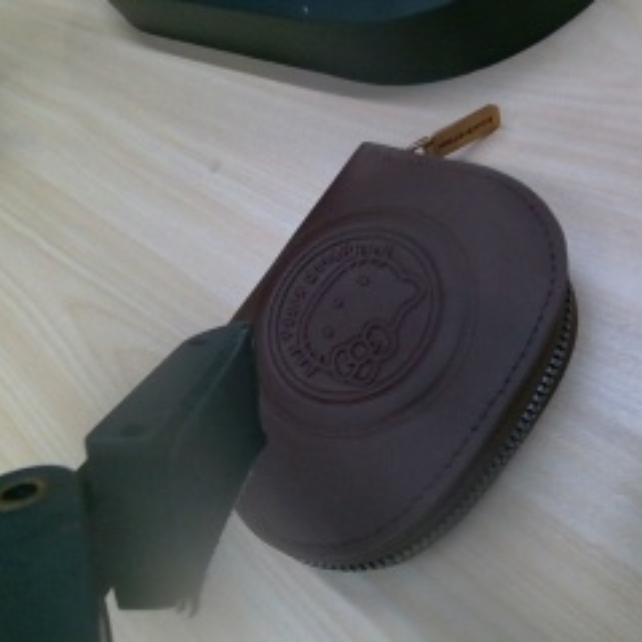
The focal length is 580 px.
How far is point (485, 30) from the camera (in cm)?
18.6
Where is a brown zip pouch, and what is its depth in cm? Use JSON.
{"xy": [407, 308], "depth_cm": 14.6}
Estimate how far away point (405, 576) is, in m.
0.15
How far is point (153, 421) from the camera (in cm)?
6.9
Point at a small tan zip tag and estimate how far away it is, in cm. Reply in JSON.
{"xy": [474, 127], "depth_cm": 18.4}
